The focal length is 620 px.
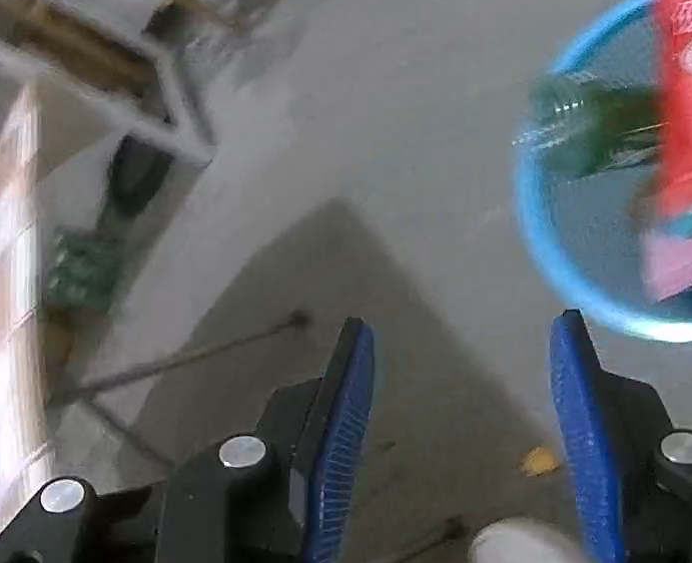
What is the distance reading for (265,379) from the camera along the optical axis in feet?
2.989

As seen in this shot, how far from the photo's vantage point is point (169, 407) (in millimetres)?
1103

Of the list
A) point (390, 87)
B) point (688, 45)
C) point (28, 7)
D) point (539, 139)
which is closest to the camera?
point (688, 45)

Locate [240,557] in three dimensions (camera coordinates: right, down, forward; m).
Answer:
(-0.014, 0.034, 0.070)

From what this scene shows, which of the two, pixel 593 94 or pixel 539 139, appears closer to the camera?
pixel 593 94

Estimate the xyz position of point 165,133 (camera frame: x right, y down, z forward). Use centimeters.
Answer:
(-36.6, -28.0, 117.8)

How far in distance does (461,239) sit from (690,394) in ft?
1.056

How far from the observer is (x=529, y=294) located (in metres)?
0.622

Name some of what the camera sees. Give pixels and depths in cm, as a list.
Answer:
- blue basket (665, 328): 31.3 cm
- green bottle (585, 125): 34.2 cm

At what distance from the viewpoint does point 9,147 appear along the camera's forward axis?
1.626 feet

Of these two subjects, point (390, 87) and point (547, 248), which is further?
point (390, 87)

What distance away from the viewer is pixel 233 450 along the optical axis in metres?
0.084

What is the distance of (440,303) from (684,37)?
43.7 centimetres

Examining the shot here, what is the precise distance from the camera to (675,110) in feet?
1.043

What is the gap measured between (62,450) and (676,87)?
64.16 inches

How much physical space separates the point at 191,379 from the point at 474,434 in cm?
59.4

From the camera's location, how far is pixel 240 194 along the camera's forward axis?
109.4 cm

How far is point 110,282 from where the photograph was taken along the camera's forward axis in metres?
1.433
